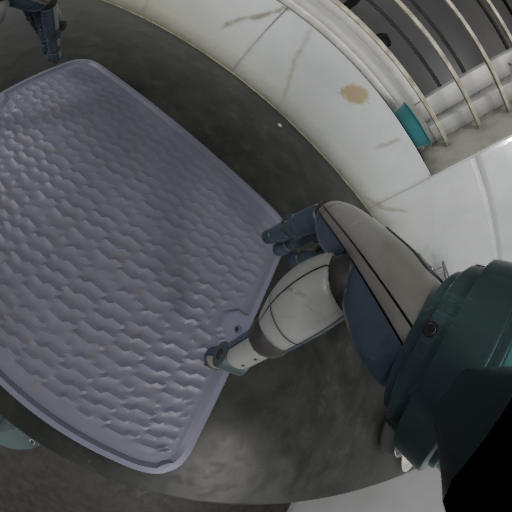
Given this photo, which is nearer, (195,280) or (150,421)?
(150,421)

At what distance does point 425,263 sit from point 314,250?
0.12 meters

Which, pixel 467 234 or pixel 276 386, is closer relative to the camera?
pixel 276 386

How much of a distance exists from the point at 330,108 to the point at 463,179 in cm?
33.7

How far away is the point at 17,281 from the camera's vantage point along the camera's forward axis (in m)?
0.10

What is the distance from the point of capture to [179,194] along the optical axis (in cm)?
21.1

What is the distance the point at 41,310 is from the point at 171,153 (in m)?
0.20

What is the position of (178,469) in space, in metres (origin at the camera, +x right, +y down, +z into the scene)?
(-0.064, 0.176, 0.122)

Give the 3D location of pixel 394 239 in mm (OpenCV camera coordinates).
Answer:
(52, -6, 75)

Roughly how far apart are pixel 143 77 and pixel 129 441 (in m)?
0.41

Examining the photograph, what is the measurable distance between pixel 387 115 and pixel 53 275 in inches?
21.07

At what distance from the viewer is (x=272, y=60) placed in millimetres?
327

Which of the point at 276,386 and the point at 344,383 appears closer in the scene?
the point at 276,386

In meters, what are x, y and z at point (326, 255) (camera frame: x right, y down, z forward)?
(0.027, 0.000, 0.086)

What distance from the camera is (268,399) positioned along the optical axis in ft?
0.65

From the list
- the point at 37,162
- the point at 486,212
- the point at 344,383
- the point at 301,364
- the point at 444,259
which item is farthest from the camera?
the point at 444,259

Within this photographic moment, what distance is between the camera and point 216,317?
0.19 metres

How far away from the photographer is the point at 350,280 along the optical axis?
0.237ft

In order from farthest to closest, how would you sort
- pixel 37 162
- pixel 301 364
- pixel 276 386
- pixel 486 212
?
1. pixel 486 212
2. pixel 301 364
3. pixel 276 386
4. pixel 37 162

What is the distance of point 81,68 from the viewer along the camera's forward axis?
0.17m

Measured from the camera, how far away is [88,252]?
144 millimetres

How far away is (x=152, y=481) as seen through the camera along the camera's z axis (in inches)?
4.15

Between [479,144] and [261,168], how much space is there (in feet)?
1.60
